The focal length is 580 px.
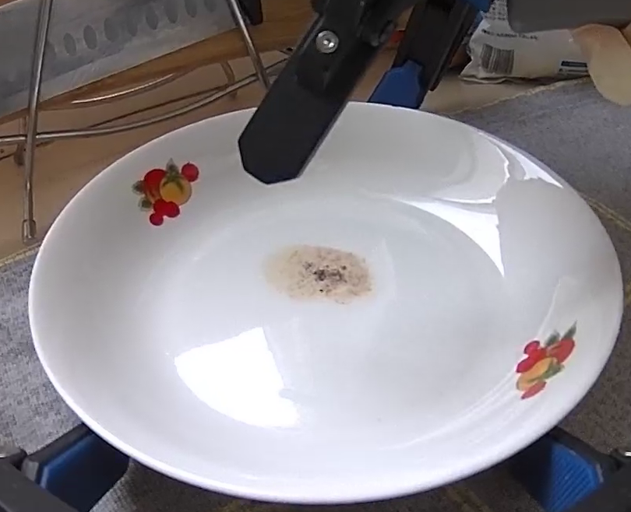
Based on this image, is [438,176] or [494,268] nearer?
[494,268]

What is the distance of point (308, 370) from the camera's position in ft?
0.545

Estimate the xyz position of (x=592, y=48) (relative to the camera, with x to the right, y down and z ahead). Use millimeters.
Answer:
(93, -71, 172)

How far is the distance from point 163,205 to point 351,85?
87 millimetres

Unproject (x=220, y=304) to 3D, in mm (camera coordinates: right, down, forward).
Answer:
(-30, 15, 184)

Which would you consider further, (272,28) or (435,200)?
(272,28)

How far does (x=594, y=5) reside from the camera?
0.167 metres

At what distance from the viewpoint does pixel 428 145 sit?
0.709ft

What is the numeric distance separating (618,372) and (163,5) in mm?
241

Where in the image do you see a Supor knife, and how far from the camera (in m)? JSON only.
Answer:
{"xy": [71, 57], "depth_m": 0.235}

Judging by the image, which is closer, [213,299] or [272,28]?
[213,299]

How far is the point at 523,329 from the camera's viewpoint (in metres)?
0.164

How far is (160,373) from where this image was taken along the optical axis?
153 millimetres

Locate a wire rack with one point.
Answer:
(43,26)

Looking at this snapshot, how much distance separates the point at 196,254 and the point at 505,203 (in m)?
0.107

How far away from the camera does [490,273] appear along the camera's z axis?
0.611 feet

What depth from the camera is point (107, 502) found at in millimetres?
139

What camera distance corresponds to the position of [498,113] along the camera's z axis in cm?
33.2

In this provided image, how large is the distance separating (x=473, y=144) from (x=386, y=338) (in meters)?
0.080

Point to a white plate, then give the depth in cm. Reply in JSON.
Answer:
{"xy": [328, 306], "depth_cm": 18.7}
